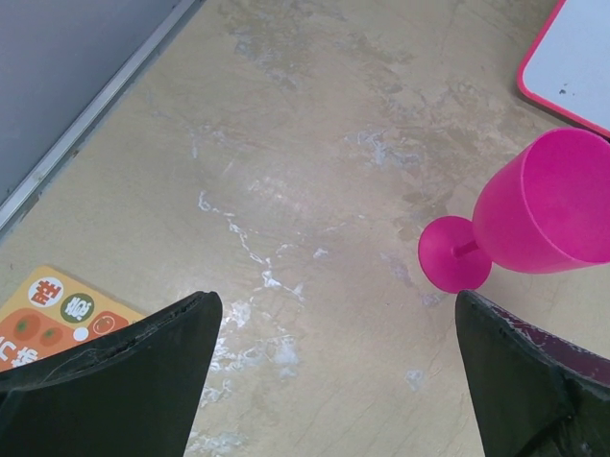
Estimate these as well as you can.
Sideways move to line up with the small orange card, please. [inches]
8.3 to the left
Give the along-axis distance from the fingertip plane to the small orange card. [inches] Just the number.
2.9
